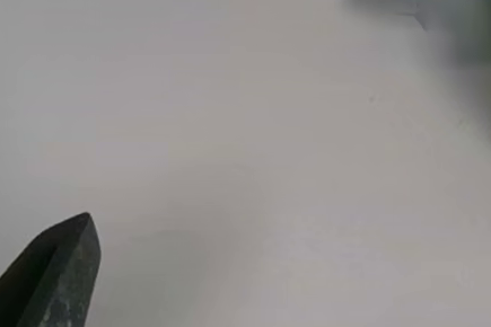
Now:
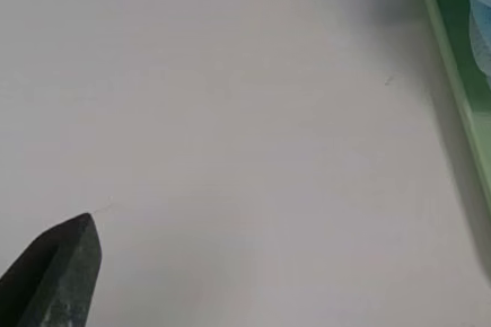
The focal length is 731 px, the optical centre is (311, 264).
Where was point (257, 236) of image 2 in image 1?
[314, 276]
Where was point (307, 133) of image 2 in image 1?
[372, 173]
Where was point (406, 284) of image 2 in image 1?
out of view
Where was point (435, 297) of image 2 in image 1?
out of view
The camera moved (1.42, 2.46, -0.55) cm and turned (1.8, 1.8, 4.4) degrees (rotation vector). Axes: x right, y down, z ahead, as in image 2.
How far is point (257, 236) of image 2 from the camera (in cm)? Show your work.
Same point in image 1: (314, 276)
Lens distortion: small
With the camera's turn undone = (314, 276) rotated by (-1.8, -1.8, -4.4) degrees = (293, 300)
Parallax in y = 300 - 236 = 64 px
Pixels from centre = 300 - 264 = 36 px
Depth = (focal length · move down - pixels from centre · move ahead) / parallax = (731 · 2.46 - 36 · (-0.55)) / 64 = (1798.26 - (-19.8)) / 64 = 1818.06 / 64 = 28.4 cm
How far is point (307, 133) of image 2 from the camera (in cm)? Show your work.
Same point in image 1: (372, 173)
Lens distortion: small
With the camera's turn undone = (372, 173) rotated by (-1.8, -1.8, -4.4) degrees = (343, 193)
Parallax in y = 193 - 133 = 60 px
Pixels from centre = 193 - 264 = -71 px
Depth = (focal length · move down - pixels from centre · move ahead) / parallax = (731 · 2.46 - (-71) · (-0.55)) / 60 = (1798.26 - 39.05) / 60 = 1759.21 / 60 = 29.3 cm
